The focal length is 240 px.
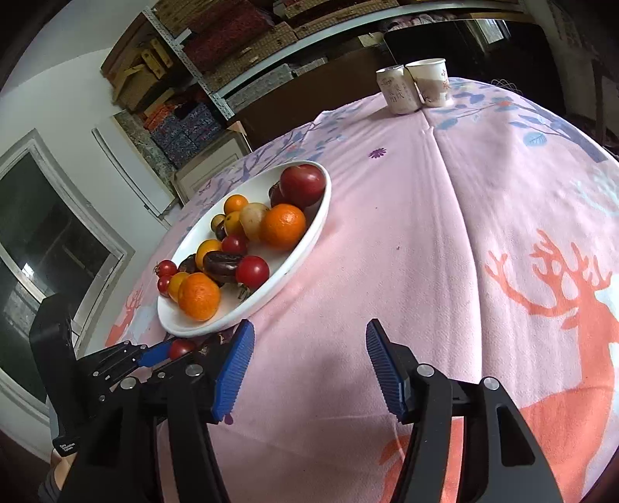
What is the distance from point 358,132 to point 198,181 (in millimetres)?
1280

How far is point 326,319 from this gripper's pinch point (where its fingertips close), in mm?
36

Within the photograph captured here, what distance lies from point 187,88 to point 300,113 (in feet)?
3.572

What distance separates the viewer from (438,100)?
0.955 feet

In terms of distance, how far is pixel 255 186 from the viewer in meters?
0.339

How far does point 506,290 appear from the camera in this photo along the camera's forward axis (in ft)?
0.343

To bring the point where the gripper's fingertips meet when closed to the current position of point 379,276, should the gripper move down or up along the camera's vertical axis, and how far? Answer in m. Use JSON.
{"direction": "up", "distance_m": 0.027}

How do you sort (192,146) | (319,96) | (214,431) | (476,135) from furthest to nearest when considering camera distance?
(192,146), (319,96), (476,135), (214,431)

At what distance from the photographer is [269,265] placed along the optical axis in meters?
0.227

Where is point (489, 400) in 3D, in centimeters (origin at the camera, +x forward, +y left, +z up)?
(5.2, -5.8, -4.5)

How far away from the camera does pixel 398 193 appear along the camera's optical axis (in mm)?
210

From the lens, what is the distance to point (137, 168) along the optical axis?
1.161 metres

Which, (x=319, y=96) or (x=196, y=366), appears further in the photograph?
(x=319, y=96)

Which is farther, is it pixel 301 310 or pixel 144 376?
pixel 144 376

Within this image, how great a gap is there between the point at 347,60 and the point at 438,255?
3.756 feet

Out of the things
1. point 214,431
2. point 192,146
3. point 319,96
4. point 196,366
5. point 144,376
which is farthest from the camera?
point 192,146

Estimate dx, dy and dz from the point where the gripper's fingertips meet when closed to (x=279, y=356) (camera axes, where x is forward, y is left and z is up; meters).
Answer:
(0.033, 0.024, -0.031)

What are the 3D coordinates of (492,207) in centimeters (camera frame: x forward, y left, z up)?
(14.0, -13.9, 4.3)

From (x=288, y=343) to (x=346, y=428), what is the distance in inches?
3.06

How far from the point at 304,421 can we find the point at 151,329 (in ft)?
0.963

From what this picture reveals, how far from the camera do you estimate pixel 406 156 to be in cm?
24.7

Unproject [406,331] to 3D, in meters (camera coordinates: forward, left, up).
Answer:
(0.127, -0.055, -0.039)

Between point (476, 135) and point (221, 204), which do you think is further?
point (221, 204)

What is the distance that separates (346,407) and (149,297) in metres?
0.401

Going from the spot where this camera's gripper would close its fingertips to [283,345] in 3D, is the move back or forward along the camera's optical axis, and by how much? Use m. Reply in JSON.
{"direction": "forward", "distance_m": 0.038}

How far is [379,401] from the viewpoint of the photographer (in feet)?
0.353

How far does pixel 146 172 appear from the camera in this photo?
122.9cm
